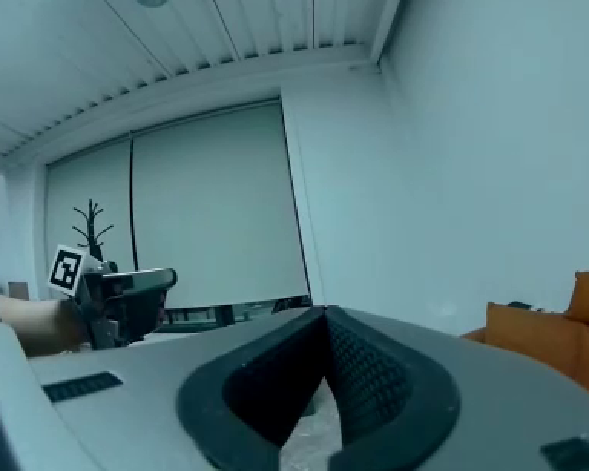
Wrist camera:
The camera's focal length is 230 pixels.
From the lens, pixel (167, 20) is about 1.157 m away.
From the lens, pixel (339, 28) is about 1.419 m away.
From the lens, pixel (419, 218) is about 1.662 m away.
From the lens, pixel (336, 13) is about 1.258 m away.
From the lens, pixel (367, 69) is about 1.704 m away.
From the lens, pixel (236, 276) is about 2.002 m away.
